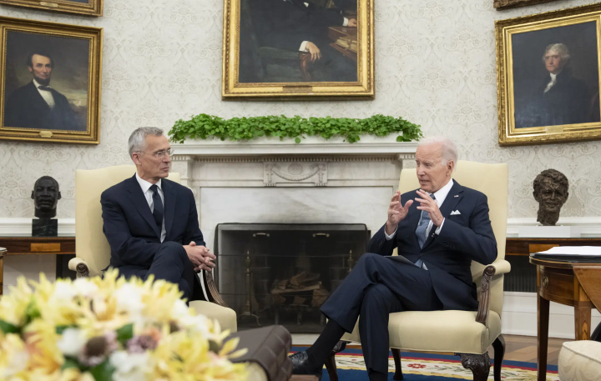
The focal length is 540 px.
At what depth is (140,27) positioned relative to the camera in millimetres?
5648

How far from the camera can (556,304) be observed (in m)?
4.93

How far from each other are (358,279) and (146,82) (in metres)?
3.79

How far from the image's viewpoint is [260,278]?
200 inches

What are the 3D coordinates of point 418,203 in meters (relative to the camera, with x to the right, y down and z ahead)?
(0.72, 0.08, 3.27)

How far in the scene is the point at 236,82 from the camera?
5.53 meters

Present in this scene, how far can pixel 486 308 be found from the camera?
105 inches

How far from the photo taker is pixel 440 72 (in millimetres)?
5445

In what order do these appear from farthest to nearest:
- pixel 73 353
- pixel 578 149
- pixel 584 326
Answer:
pixel 578 149, pixel 584 326, pixel 73 353

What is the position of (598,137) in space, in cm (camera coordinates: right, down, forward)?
(269, -48, 484)

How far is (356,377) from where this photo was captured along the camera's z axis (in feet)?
11.1

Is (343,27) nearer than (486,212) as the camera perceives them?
No

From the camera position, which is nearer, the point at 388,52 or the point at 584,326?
the point at 584,326

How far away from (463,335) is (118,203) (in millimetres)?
2021

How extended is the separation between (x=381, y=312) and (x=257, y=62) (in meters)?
3.60

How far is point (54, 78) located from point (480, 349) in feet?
15.8

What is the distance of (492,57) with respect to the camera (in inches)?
211

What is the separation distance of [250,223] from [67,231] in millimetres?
1879

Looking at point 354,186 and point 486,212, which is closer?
point 486,212

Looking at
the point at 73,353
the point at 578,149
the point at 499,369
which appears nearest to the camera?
the point at 73,353

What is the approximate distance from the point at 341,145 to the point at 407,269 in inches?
86.4

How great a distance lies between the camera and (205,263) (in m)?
3.04

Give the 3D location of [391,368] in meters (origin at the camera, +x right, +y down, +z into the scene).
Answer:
(0.65, 1.26, 3.79)
